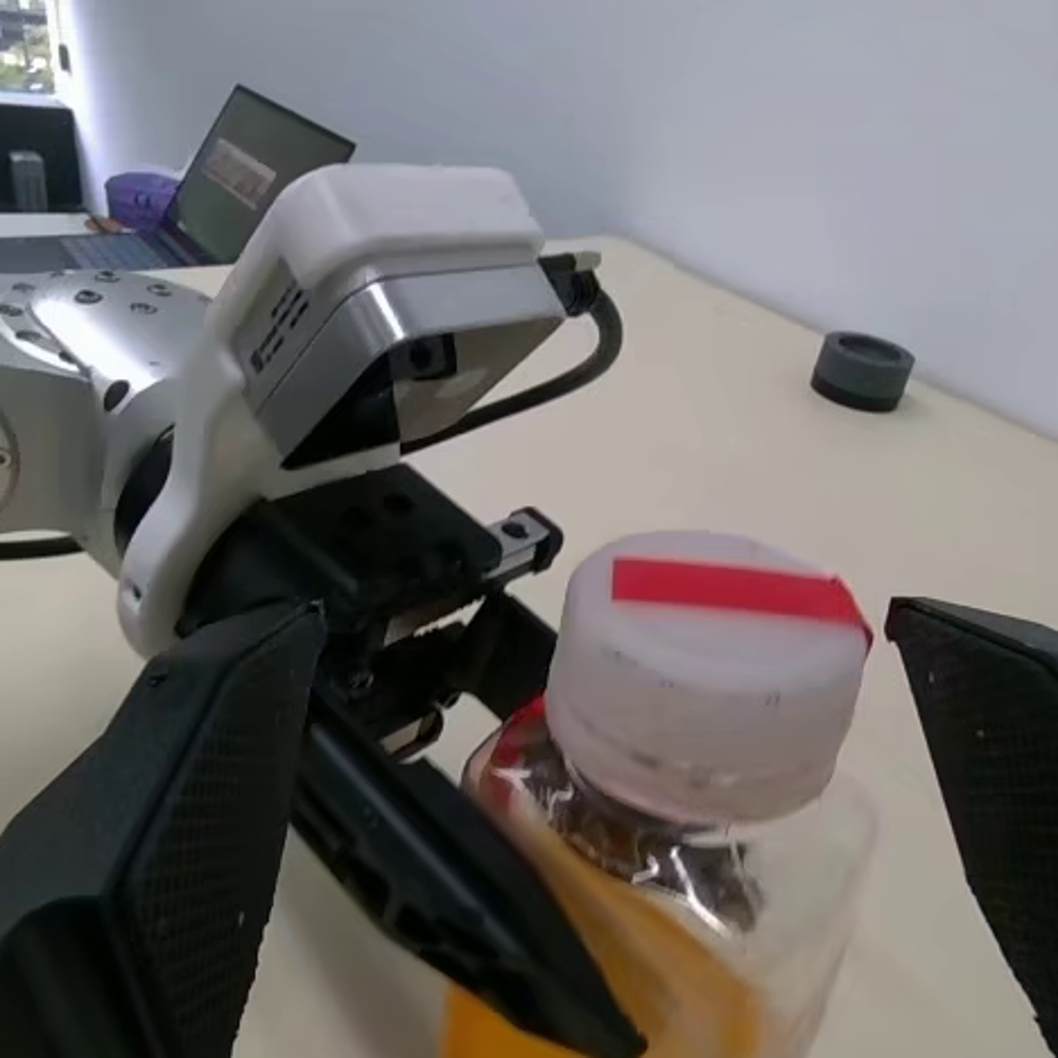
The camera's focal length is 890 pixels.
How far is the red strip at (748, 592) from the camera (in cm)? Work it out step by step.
True size ≈ 3.1 cm
Edges: (612, 568), (859, 613)
Size in pixels = √((859 − 612)² + (613 − 568)²) = 251 px
Distance from the camera = focal length × true size ÷ size in pixels = 890 × 3.1 ÷ 251 = 11.0 cm
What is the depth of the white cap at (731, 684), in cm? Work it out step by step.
True size ≈ 3.5 cm
Edges: (560, 647), (851, 711)
Size in pixels = √((851 − 560)² + (711 − 647)²) = 298 px
Distance from the camera = focal length × true size ÷ size in pixels = 890 × 3.5 ÷ 298 = 10.5 cm
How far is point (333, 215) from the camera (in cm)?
12.2
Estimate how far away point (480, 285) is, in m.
0.132
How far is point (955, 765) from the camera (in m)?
0.091
